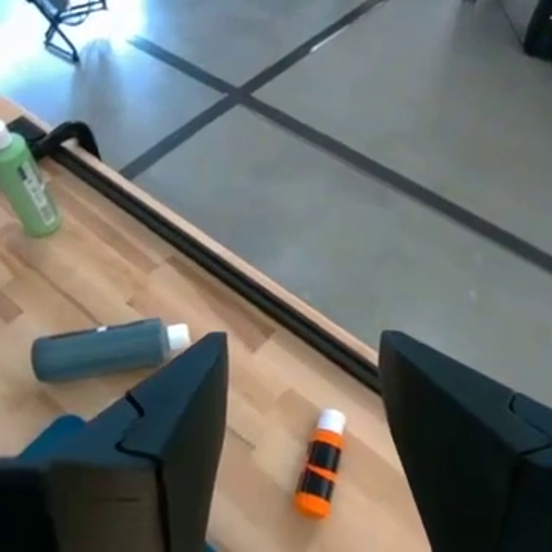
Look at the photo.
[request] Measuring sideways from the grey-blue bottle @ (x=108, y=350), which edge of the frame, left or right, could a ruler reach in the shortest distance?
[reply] left
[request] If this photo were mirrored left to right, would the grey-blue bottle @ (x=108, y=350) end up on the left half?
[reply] no
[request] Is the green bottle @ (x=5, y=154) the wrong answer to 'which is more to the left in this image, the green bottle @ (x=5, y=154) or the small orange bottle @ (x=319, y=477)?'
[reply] no
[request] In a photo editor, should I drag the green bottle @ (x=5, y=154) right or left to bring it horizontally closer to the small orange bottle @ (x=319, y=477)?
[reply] right
